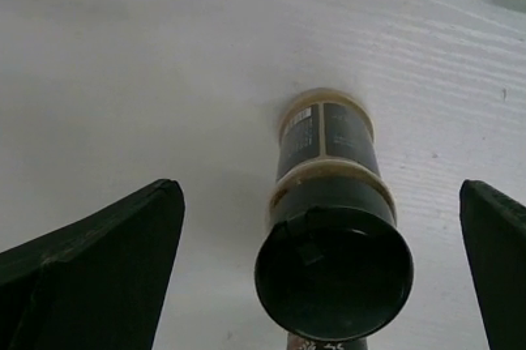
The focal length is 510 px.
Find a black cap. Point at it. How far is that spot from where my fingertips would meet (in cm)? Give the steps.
Where the fingertips would meet: at (320, 189), depth ≈ 14.9 cm
Black cap: at (332, 264), depth ≈ 12.5 cm
Forward = object depth - fingertip depth = 12.5 - 14.9 = -2.4 cm
Right of the fingertips ≈ 0.4 cm
Down from the fingertips ≈ 1.6 cm
Total distance = √(forward² + right² + down²) = √((-2.4)² + 0.4² + 1.6²) = 2.9 cm
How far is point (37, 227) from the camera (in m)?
0.235
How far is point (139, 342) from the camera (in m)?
0.117
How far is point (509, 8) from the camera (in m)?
0.208
